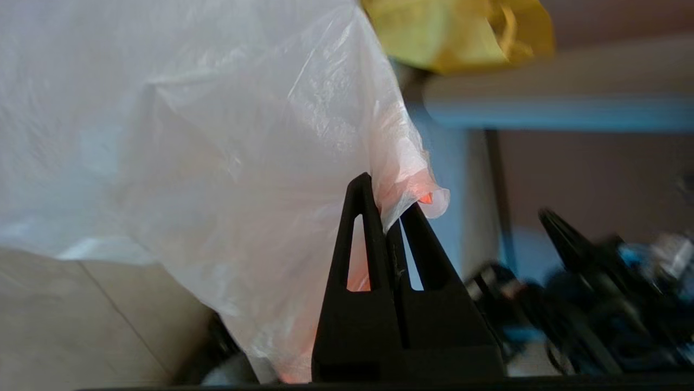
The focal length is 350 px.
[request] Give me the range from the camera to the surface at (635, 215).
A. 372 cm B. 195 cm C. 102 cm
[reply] C
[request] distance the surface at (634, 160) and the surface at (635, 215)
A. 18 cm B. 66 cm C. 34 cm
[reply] A
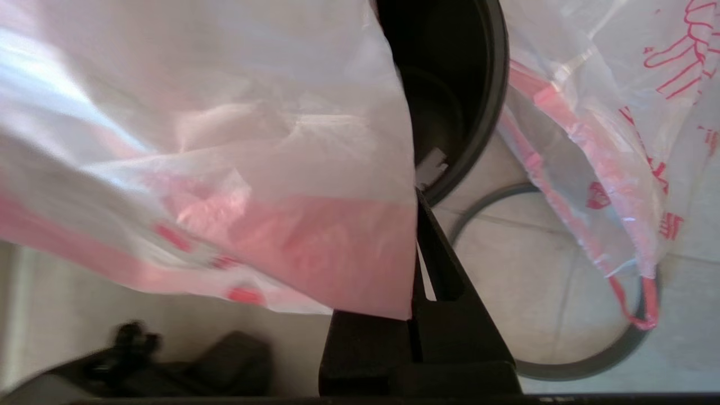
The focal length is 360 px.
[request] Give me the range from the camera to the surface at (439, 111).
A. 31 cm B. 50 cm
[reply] B
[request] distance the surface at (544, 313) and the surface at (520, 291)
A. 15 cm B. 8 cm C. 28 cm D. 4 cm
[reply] D
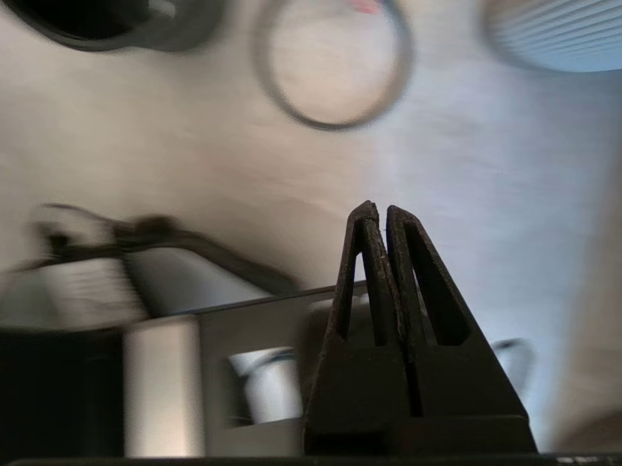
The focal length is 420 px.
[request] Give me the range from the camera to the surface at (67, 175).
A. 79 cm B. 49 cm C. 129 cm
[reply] A
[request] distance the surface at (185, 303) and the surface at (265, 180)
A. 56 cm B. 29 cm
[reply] B
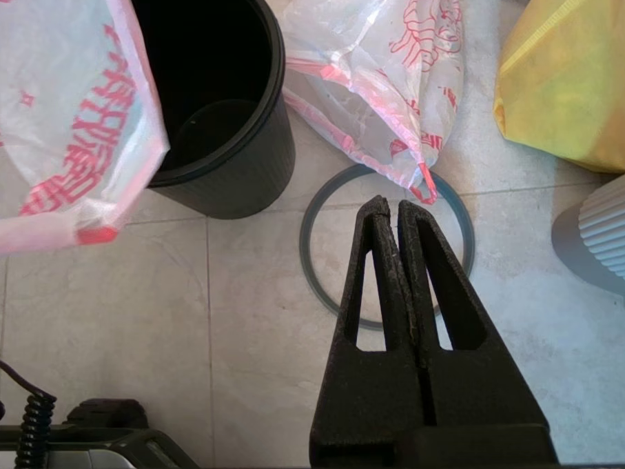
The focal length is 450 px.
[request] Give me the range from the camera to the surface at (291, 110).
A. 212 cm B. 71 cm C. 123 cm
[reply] B
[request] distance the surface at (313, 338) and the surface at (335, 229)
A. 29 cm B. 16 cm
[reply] B
